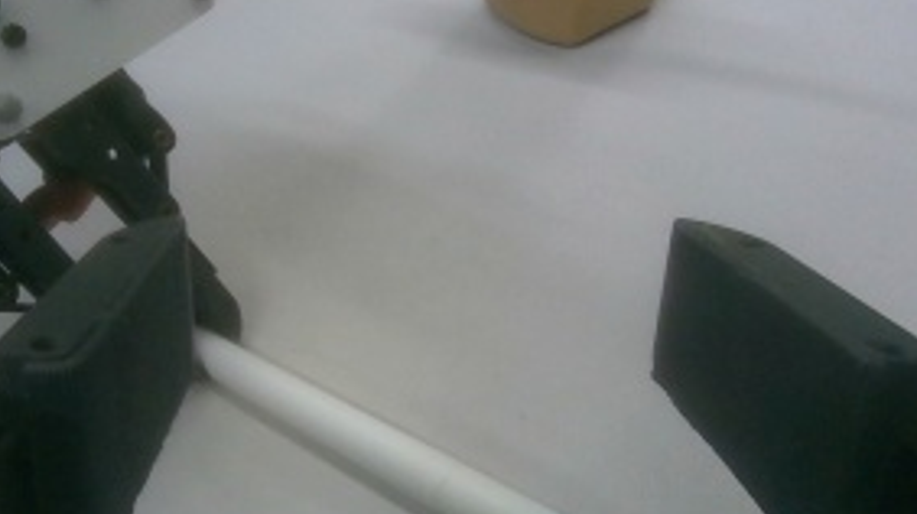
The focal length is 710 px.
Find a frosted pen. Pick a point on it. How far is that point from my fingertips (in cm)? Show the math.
Where the fingertips would meet: at (415, 252), depth: about 11.2 cm
Frosted pen: at (411, 466), depth: about 17.8 cm
Ahead = object depth - fingertip depth = 17.8 - 11.2 = 6.6 cm
Right of the fingertips: about 0.4 cm
Down from the fingertips: about 5.8 cm
Straight-line distance = sqrt(ahead^2 + right^2 + down^2) = sqrt(6.6^2 + 0.4^2 + 5.8^2) = 8.8 cm
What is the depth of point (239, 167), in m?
0.307
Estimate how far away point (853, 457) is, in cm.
6.6
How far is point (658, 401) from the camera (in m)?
0.183
